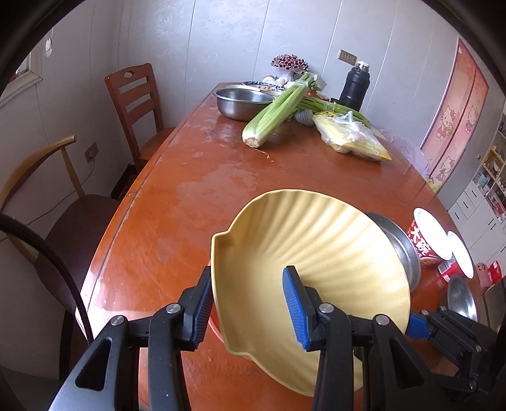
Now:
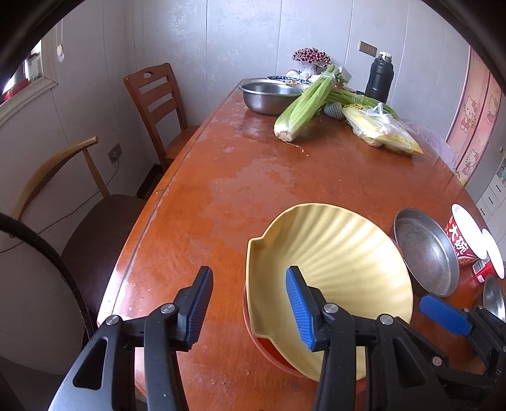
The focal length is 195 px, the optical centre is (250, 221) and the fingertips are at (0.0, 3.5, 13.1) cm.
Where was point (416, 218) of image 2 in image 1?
[377, 221]
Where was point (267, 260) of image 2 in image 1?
[236, 258]
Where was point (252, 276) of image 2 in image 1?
[218, 273]
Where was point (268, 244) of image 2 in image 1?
[236, 240]
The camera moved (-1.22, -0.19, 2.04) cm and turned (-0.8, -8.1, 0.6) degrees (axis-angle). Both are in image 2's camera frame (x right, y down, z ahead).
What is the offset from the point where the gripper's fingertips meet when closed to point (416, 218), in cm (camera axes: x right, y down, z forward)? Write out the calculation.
Same point in image 1: (377, 221)
Lens distortion: too large to triangulate
Depth by eye ≈ 21.1 cm
Right of the camera ≈ 24.7 cm
Down from the camera ≈ -0.4 cm
From the fingertips = (right, down, depth) - fingertips = (24.7, -0.4, 21.1) - (0.0, 3.5, 13.1) = (24.7, -3.9, 8.0) cm
Would the fingertips close on that exact spot? no
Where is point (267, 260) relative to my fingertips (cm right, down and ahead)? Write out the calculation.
Same point in image 1: (236, 258)
Lens distortion: small
Without the rotation = (236, 258) rotated by (0.8, 8.1, -0.6) degrees = (264, 255)
Parallax in y = 255 - 260 = -5 px, too small to triangulate
Depth by eye ≈ 15.4 cm
Right of the camera = (x - centre x) · depth / focal length = (267 - 250) · 15.4 / 195 = 1.3 cm
Down from the camera = (y - centre y) · depth / focal length = (260 - 221) · 15.4 / 195 = 3.1 cm
From the fingertips = (right, down, depth) - fingertips = (1.3, 3.1, 15.4) - (0.0, 3.5, 13.1) = (1.3, -0.4, 2.3) cm
Would the fingertips close on that exact spot? no
